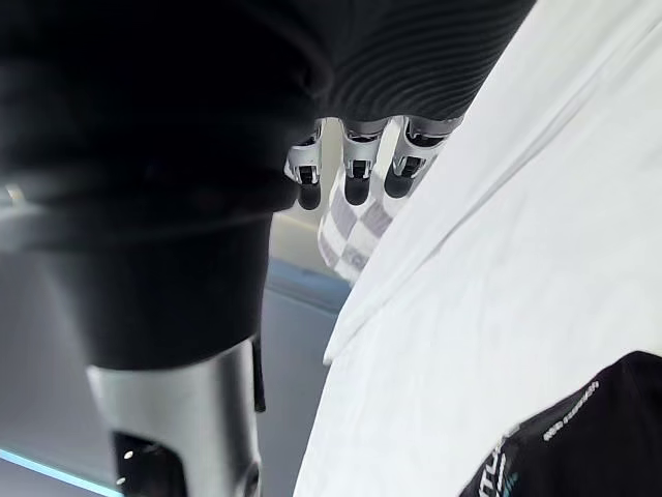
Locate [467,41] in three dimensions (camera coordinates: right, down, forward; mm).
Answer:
(31, -48, 68)

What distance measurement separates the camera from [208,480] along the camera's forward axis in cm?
6.4

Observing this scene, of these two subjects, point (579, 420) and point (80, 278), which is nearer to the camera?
point (80, 278)

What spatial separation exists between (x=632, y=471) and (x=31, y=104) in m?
0.21

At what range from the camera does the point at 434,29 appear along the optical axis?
0.06 meters

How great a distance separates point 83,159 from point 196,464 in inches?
2.31

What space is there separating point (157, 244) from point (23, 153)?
0.074ft

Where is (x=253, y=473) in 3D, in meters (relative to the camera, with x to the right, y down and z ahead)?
(-0.017, 0.051, 0.075)

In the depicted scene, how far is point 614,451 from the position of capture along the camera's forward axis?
126 millimetres

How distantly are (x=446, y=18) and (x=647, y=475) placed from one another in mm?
174

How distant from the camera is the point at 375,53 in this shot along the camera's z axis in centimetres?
6.8

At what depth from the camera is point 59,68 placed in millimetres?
40

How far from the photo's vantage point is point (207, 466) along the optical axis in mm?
63

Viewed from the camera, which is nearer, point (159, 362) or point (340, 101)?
point (159, 362)

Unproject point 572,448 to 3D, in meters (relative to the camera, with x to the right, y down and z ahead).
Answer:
(0.114, 0.086, 0.140)

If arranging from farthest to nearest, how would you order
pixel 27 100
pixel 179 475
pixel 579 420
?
1. pixel 579 420
2. pixel 179 475
3. pixel 27 100

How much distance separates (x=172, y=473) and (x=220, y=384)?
0.066ft

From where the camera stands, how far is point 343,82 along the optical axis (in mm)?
73

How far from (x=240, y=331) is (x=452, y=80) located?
0.08 m

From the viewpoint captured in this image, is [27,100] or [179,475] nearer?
[27,100]

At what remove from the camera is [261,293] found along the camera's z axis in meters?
0.07

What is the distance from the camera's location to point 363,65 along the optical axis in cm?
7.0

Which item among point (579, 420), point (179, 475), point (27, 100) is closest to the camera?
point (27, 100)
